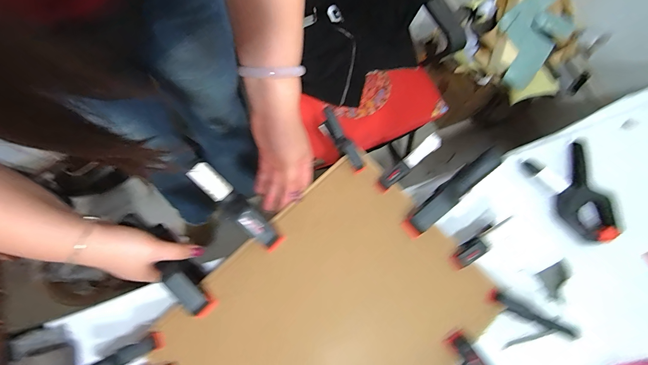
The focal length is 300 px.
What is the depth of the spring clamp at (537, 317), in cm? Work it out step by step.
Endpoints: (490, 293), (576, 338)
Physical size ≈ 13.5 cm
Apparent size = √((576 − 490)² + (338 − 293)²) = 97 px
Depth = focal length × physical size / apparent size = 300 × 13.5 / 97 = 41.8 cm
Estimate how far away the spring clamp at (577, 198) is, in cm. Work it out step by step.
Endpoints: (569, 144), (616, 237)
Physical size ≈ 16.8 cm
Apparent size = √((616 − 569)² + (237 − 144)²) = 104 px
Depth = focal length × physical size / apparent size = 300 × 16.8 / 104 = 48.5 cm
